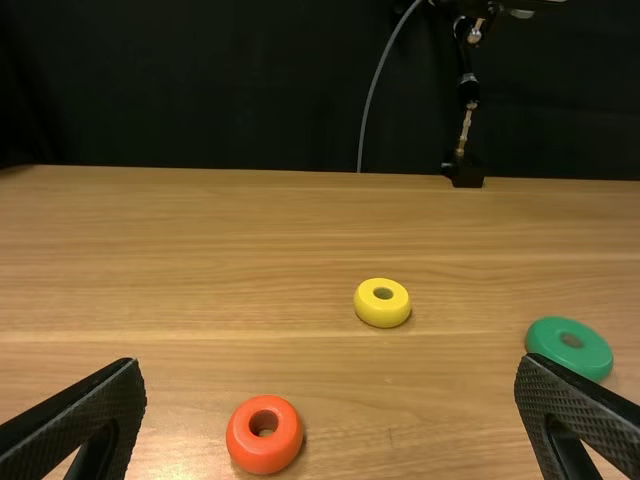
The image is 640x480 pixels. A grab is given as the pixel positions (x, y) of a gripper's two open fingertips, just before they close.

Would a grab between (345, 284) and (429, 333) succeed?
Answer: Yes

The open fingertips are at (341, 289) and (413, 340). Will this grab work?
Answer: Yes

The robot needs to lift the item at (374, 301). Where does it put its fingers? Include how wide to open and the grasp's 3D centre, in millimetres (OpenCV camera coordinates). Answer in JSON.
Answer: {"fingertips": [[340, 301], [421, 317]], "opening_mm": 68, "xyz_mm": [48, 60, 332]}

